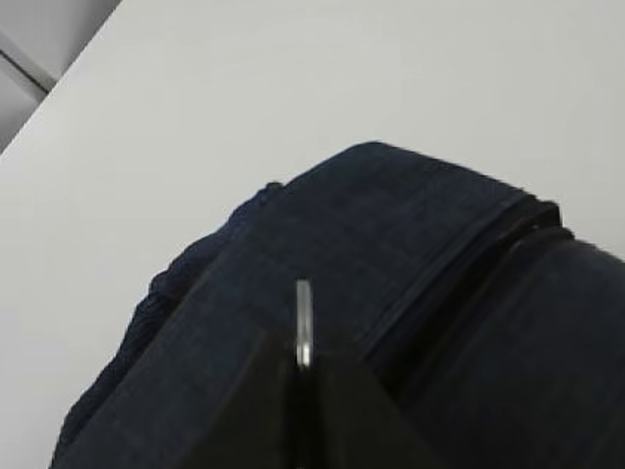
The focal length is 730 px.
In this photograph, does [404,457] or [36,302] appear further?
[36,302]

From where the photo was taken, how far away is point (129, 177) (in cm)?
58.8

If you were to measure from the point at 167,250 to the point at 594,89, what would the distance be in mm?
298

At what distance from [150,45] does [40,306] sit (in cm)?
27.0

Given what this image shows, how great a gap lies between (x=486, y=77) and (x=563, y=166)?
9.0 cm

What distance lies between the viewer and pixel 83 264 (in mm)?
557

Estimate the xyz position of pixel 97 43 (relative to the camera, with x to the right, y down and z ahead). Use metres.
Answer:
(-0.218, -0.193, 0.738)

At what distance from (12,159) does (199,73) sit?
0.720ft

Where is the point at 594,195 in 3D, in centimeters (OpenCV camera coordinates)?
(14.4, -2.0, 37.4)

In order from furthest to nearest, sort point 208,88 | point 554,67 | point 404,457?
point 208,88, point 554,67, point 404,457

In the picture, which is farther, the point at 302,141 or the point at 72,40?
the point at 72,40

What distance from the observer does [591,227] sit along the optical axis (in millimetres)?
365

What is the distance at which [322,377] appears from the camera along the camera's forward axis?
0.324 ft

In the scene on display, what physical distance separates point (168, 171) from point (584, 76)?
1.015 feet

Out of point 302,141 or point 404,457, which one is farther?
point 302,141

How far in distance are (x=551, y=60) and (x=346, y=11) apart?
0.599 ft

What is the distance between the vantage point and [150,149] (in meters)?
0.594

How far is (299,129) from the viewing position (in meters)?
0.514

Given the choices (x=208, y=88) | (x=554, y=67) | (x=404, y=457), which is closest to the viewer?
(x=404, y=457)

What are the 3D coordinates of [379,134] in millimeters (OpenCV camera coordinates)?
(43, -65, 473)

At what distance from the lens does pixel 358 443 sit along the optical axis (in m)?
0.084

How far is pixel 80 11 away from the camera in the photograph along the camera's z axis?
0.758 m

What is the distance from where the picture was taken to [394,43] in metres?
0.511
